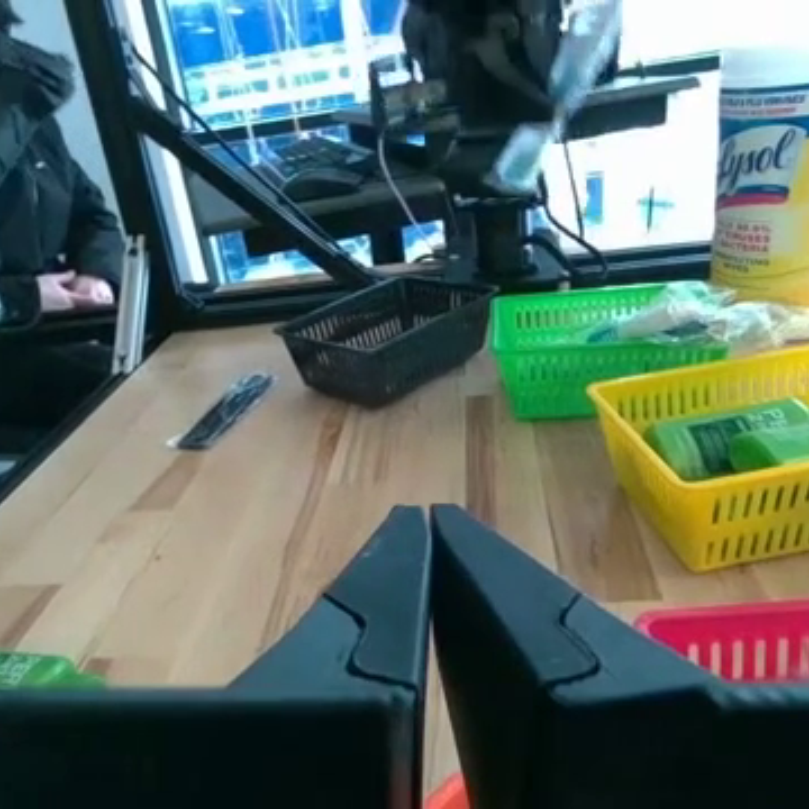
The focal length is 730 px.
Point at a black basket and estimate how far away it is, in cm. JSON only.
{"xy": [380, 362], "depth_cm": 53.9}
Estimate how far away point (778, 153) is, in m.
0.51
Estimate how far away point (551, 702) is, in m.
0.06
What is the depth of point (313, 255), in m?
0.78
